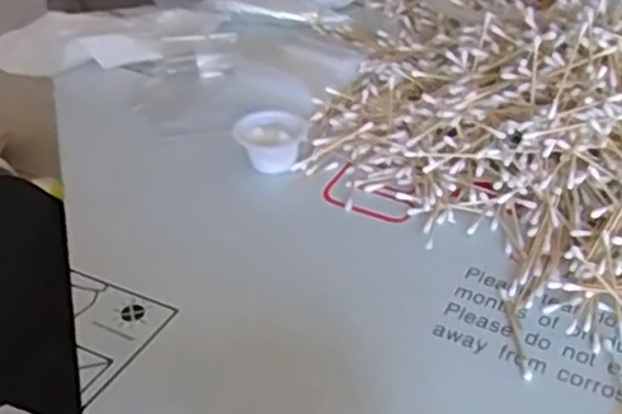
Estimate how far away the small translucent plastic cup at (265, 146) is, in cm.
56.5
